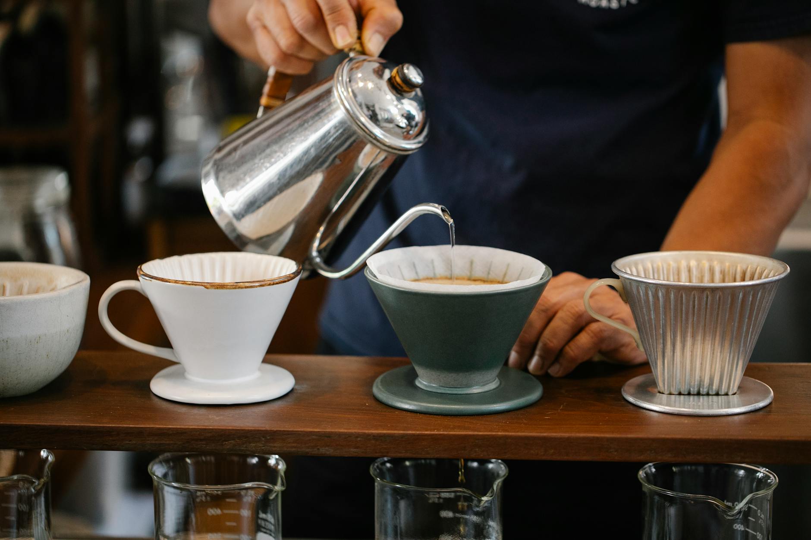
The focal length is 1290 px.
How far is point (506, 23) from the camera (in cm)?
110.8
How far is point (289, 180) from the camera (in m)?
0.865
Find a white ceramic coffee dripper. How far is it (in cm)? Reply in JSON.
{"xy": [214, 323], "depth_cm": 79.2}
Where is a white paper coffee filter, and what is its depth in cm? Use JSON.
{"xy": [463, 264], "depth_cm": 83.9}
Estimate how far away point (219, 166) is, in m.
0.884
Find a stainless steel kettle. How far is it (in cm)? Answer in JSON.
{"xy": [321, 165], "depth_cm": 86.0}
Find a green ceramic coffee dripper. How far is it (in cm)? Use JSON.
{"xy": [457, 328], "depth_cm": 77.3}
